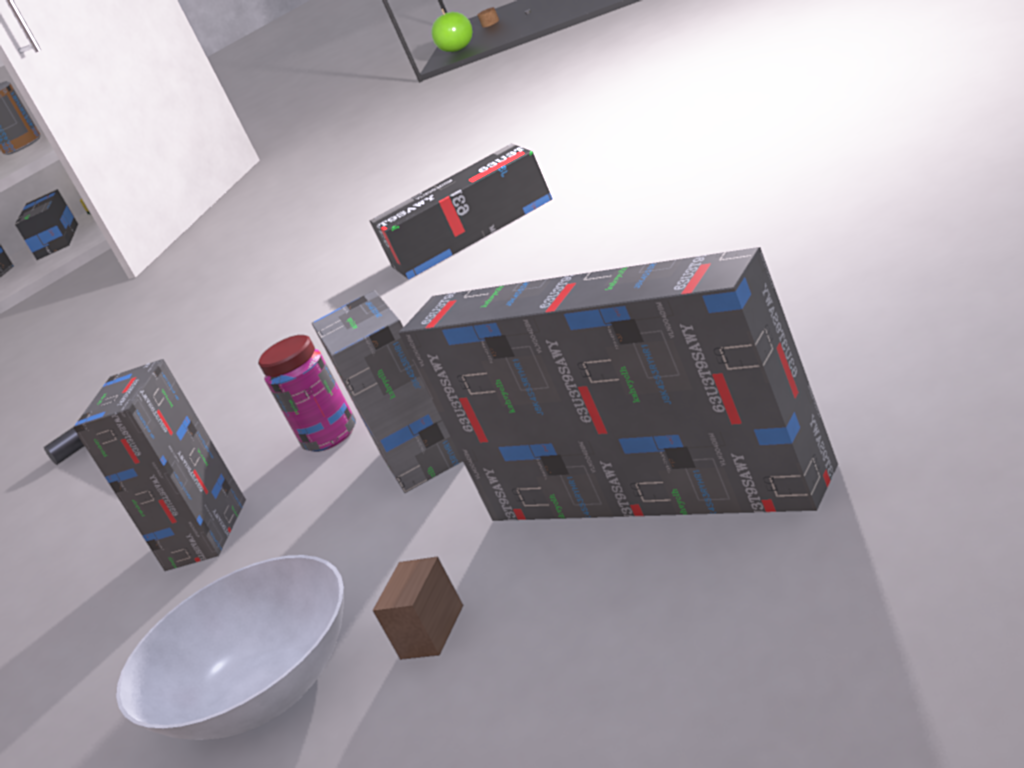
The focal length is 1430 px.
Input: distance camera the block at (418, 608)
Reply in plain English.
Output: By my estimate, the block at (418, 608) is 40.6 inches from the camera.
Input: Does the bowl at (235, 650) fall at a range of less than 30 inches from the camera?
Output: no
Input: What is the distance between the camera and the surface at (556, 349)? Reply in plain English.
Output: Seen from the camera, the surface at (556, 349) lies at a depth of 40.7 inches.
Input: camera to the surface at (524, 425) distance pls
Reply in plain English.
Output: The surface at (524, 425) appears at a camera distance of 43.1 inches.
Input: Would the surface at (181, 715) be farther from the viewpoint than the surface at (535, 266)?
Output: no
Input: Please tell me the depth of the box at (627, 392) as seen from the camera. Reply in plain English.
Output: From the viewpoint of this photo, the box at (627, 392) is 40.4 inches away.
Input: The surface at (894, 382) is how far from the surface at (524, 425)? Reply in plain English.
Output: Measured point to point, the surface at (524, 425) and the surface at (894, 382) are 11.5 inches apart.
